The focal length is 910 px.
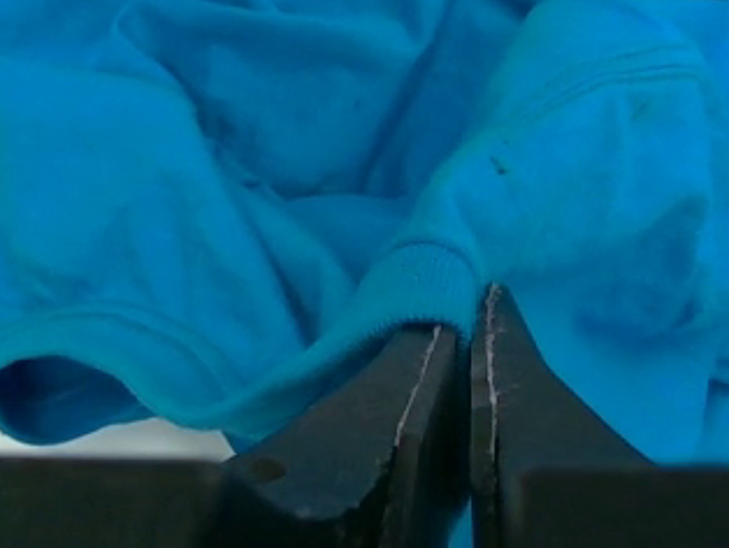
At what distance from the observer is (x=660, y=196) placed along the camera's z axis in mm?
203

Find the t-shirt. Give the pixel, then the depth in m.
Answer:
[695,147], 0.211 m

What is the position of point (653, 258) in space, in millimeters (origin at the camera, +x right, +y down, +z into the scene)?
(69, -3, 211)

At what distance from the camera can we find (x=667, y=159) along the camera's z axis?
0.20m

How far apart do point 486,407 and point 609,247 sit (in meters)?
0.12

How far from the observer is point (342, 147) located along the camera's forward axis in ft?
0.95

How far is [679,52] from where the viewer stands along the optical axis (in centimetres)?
21.5

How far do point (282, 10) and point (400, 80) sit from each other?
0.05 meters

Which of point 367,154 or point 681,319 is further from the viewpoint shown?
point 367,154

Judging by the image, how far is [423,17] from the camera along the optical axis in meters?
0.28

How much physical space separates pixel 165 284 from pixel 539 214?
0.378 feet

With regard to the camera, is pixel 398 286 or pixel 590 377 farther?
pixel 590 377

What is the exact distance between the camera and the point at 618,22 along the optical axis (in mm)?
212

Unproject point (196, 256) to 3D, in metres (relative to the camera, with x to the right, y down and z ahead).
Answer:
(-0.045, -0.005, 0.257)

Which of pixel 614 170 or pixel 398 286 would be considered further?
pixel 614 170

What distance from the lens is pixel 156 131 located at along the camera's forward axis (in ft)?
0.88

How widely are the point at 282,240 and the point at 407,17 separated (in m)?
0.08

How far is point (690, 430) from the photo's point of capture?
233 mm
